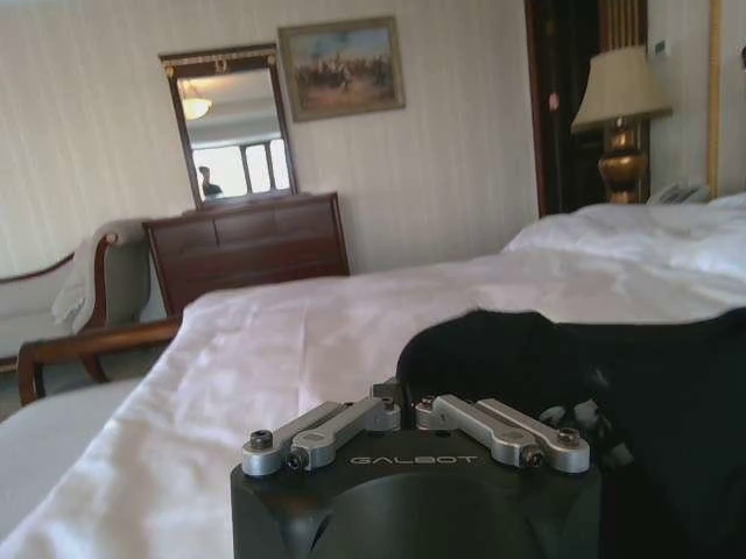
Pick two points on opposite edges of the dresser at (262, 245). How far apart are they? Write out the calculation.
True span: about 112.7 cm
Edges: (156, 268), (342, 228)
Span in pixels = sqrt((342 - 156)^2 + (268 - 228)^2) = 190 px
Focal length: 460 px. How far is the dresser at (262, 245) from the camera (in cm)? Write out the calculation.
Depth = focal length * true span / span in pixels = 460 * 112.7 / 190 = 272.9 cm
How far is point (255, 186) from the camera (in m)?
3.143
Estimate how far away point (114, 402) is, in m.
1.140
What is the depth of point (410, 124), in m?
3.262
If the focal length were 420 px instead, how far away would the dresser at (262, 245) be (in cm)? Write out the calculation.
Depth = focal length * true span / span in pixels = 420 * 112.7 / 190 = 249.1 cm
